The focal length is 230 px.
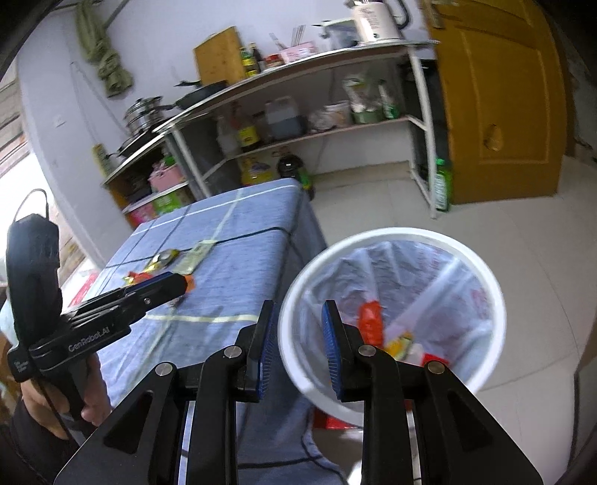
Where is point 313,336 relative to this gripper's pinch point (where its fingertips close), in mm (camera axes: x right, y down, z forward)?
(19, 65, 129)

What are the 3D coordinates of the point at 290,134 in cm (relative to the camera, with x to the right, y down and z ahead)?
(-3.1, -56.8, 102.6)

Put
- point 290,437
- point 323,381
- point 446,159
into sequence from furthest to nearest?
point 446,159 → point 290,437 → point 323,381

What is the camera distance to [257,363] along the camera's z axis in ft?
0.241

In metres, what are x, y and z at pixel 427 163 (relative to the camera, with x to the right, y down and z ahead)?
(0.635, -0.427, 0.938)

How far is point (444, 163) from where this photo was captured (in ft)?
2.481

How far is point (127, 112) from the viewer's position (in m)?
0.834

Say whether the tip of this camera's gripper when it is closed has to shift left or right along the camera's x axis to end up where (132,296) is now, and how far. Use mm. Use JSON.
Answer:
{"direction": "left", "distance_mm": 116}

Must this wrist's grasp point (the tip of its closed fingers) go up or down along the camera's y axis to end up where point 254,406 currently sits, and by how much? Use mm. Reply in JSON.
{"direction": "down", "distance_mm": 106}

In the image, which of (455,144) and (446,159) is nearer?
(455,144)

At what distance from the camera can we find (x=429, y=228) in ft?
2.730

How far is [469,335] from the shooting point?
0.197 meters

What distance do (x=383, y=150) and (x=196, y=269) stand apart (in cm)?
117.3

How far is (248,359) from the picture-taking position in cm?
7.5

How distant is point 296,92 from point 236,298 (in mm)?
1143

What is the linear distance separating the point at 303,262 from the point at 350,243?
0.104 meters

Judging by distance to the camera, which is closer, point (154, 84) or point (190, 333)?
point (190, 333)

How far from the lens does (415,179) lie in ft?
3.698

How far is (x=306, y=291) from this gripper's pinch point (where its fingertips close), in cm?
14.5

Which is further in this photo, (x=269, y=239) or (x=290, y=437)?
(x=269, y=239)

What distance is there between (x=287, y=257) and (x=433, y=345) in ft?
0.836

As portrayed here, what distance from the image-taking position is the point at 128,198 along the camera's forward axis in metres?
1.177

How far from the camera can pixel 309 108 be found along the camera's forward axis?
40.98 inches

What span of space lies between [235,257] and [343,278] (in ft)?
0.512

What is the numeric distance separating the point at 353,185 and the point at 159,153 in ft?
3.678

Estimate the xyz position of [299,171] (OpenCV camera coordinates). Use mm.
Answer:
(12, -424, 1173)

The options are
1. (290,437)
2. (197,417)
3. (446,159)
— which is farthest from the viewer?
(446,159)
